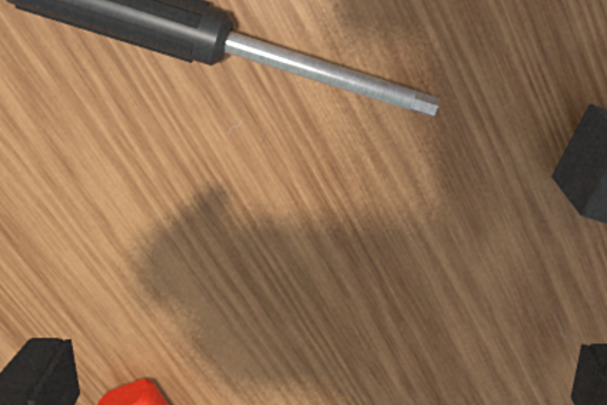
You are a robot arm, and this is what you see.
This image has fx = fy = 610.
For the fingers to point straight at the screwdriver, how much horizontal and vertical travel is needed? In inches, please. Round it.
left 2 inches and up 2 inches
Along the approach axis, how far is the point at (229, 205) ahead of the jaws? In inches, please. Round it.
5 inches
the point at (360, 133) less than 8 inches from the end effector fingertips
yes
